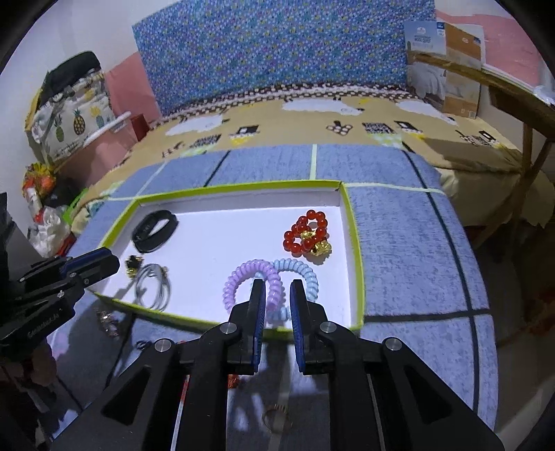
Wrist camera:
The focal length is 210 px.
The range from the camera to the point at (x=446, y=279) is 5.6 in.
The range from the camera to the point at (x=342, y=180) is 10.2 in.
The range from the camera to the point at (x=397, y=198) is 8.7 in.
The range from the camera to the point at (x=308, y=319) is 3.4 in.
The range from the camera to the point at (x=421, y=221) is 7.6 in.
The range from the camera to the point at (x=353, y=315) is 5.4 in.
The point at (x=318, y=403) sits 4.2 in from the camera.
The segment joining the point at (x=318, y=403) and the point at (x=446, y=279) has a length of 5.9 in.
